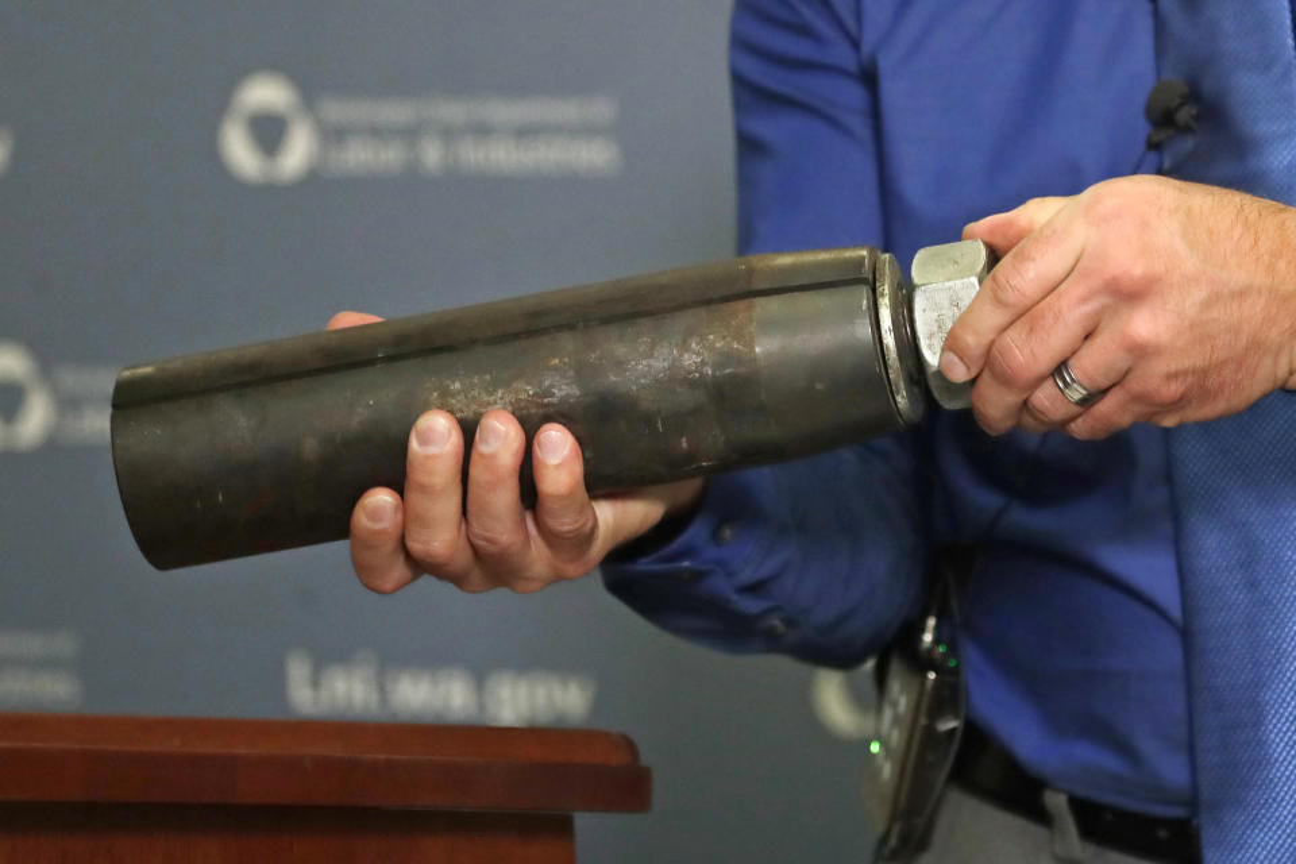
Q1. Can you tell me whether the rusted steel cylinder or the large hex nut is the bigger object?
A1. The bigger one is the rusted steel cylinder.

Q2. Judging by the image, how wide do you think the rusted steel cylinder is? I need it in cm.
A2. Just about 7.1 cm.

